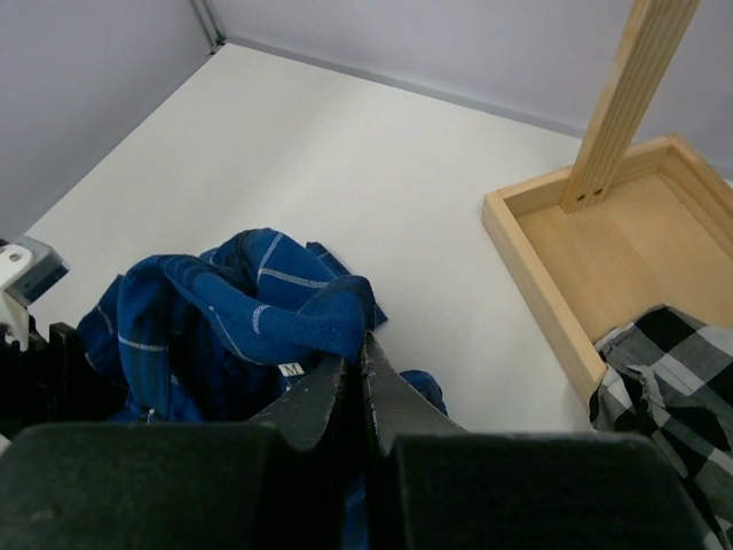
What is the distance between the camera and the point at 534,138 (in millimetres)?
609

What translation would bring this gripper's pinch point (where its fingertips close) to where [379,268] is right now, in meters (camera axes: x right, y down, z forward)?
(0.020, -0.032, 0.387)

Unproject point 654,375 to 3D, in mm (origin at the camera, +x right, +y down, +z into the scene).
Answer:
(268, 90, 414)

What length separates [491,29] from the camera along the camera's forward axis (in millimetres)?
573

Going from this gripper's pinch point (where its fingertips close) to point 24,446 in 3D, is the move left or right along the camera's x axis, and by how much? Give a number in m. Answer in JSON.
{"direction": "left", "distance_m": 0.022}

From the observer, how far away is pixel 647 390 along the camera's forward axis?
0.385m

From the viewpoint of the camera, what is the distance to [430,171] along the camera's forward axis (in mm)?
604

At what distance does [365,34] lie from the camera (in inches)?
27.13

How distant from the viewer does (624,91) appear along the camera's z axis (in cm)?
38.5

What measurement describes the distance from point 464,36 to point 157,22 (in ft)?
1.752

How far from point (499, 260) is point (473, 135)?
0.208 m

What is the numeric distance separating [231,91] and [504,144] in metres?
0.458

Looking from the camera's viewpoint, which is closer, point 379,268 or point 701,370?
point 701,370

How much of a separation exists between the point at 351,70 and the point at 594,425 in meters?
0.638

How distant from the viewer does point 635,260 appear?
0.492m

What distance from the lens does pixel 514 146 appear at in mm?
607

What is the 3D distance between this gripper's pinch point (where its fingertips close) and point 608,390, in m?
0.320

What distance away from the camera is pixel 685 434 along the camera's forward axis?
389mm

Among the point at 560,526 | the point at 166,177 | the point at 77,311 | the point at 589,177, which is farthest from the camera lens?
the point at 166,177

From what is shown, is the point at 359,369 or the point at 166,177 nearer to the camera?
the point at 359,369

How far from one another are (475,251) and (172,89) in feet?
2.086

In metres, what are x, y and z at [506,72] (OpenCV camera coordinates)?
(0.193, -0.283, 0.612)

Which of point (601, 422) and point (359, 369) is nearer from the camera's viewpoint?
point (359, 369)

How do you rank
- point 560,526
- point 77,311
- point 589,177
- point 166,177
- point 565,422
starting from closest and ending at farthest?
1. point 560,526
2. point 565,422
3. point 589,177
4. point 77,311
5. point 166,177

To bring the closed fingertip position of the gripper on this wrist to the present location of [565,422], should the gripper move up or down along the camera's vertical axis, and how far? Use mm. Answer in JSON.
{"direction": "down", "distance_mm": 116}

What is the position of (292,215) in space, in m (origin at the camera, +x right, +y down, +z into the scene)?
(-0.098, -0.083, 0.595)

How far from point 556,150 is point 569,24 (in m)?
0.148
